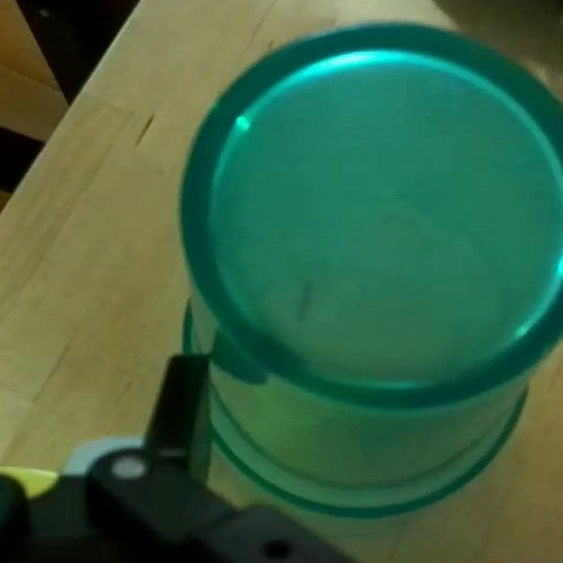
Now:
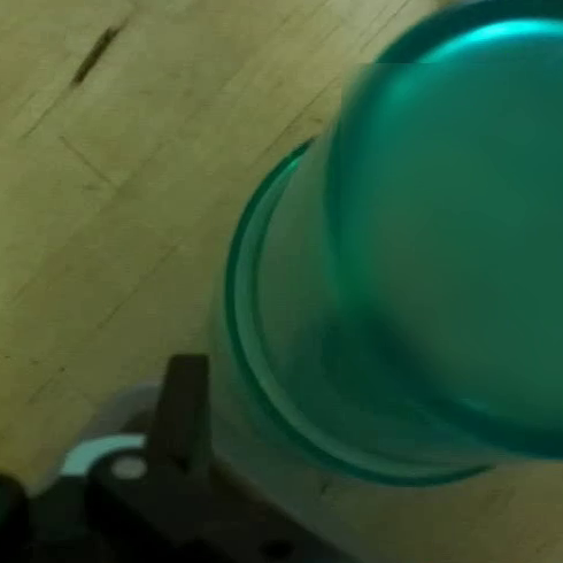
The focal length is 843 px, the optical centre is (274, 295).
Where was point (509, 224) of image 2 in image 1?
moved
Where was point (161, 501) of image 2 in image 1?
on the gripper
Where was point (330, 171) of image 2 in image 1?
moved
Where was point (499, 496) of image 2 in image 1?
out of view
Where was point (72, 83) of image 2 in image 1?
hidden
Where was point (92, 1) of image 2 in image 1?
hidden
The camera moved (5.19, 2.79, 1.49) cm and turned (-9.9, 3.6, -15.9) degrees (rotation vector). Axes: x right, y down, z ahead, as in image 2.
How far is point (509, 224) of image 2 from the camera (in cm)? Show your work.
Match in image 1: it moved, so can't triangulate
Depth ≈ 11.3 cm
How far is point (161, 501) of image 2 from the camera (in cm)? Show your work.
Match in image 1: it moves with the camera, so can't triangulate
Depth ≈ 10.6 cm
